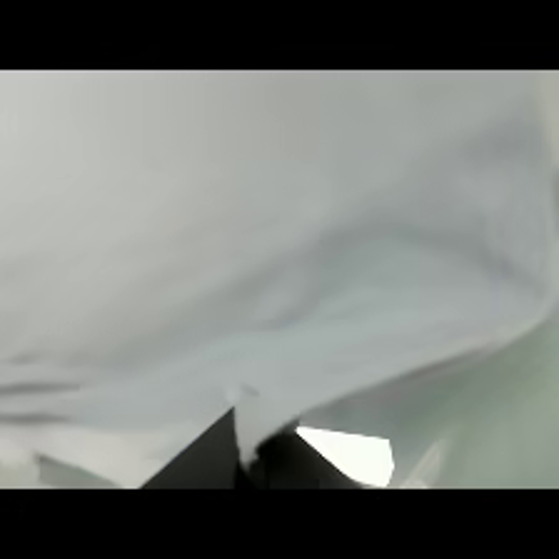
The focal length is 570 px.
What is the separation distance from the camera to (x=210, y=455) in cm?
14.9

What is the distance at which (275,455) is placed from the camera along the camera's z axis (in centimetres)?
15.1

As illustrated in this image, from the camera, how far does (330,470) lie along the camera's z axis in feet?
0.47

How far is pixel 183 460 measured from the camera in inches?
5.88
